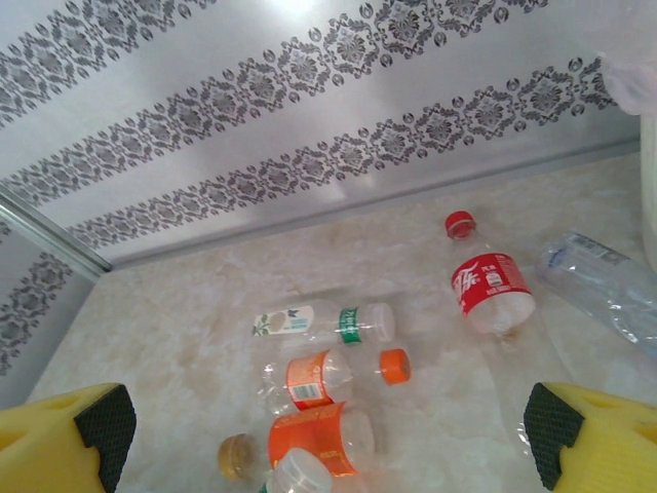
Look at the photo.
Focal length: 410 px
What's the forward offset of the red-labelled bottle at <491, 287> from the fingertips along the tool axis? Answer: 22.7 cm
sideways offset the red-labelled bottle at <491, 287> vs gripper Answer: right by 13.9 cm
